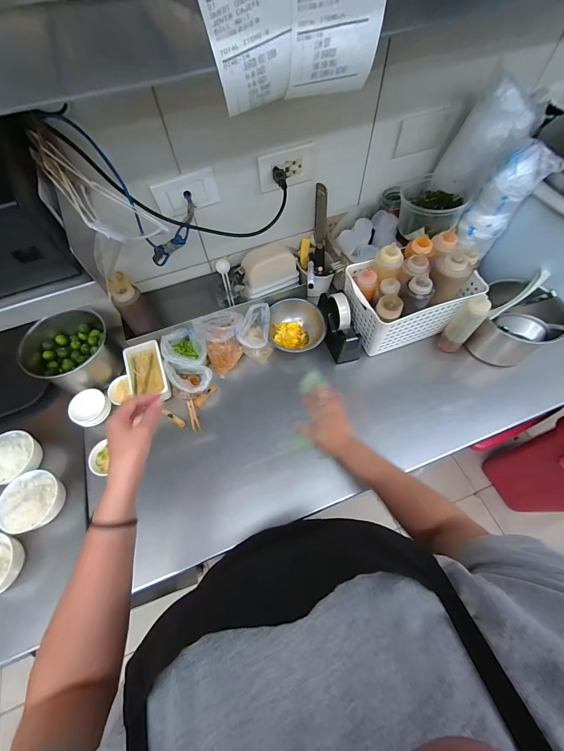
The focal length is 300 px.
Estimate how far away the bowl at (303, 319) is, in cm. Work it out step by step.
Opposite edges: (269, 327), (326, 327)
Actual size ≈ 13.6 cm
Apparent size = 326 - 269 = 57 px
Depth = focal length × actual size / apparent size = 300 × 13.6 / 57 = 71.6 cm
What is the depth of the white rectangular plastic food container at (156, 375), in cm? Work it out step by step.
Opposite edges: (147, 341), (163, 400)
Actual size ≈ 13.4 cm
Apparent size = √((163 - 147)² + (400 - 341)²) = 61 px
Depth = focal length × actual size / apparent size = 300 × 13.4 / 61 = 65.9 cm
